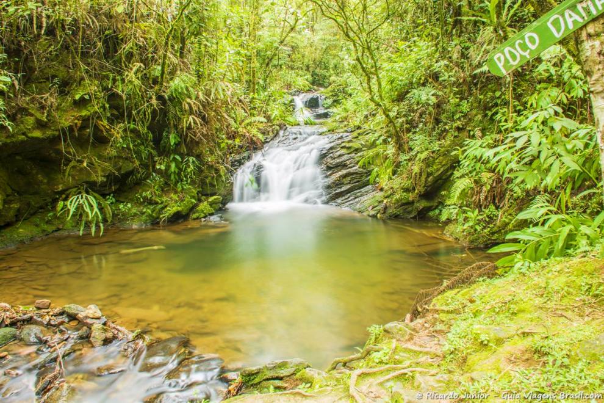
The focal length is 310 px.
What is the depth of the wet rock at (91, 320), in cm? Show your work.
Opposite edges: (76, 318), (105, 320)
Actual size ≈ 29.4 cm
Size in pixels = sqrt((105 - 76)^2 + (320 - 318)^2) = 29 px
Distance from the camera = focal length * actual size / size in pixels = 310 * 29.4 / 29 = 314.3 cm
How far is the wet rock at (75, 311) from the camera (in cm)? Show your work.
Opposite edges: (62, 307), (85, 309)
Actual size ≈ 23.3 cm
Size in pixels = sqrt((85 - 62)^2 + (309 - 307)^2) = 23 px
Distance from the camera = focal length * actual size / size in pixels = 310 * 23.3 / 23 = 314.0 cm
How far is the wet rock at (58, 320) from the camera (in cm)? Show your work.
Opposite edges: (47, 320), (69, 320)
Actual size ≈ 21.0 cm
Size in pixels = 69 - 47 = 22 px
Distance from the camera = focal length * actual size / size in pixels = 310 * 21.0 / 22 = 295.9 cm
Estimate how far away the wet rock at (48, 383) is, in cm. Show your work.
Opposite edges: (35, 394), (60, 369)
Actual size ≈ 26.3 cm
Size in pixels = sqrt((60 - 35)^2 + (394 - 369)^2) = 35 px
Distance from the camera = focal length * actual size / size in pixels = 310 * 26.3 / 35 = 232.9 cm
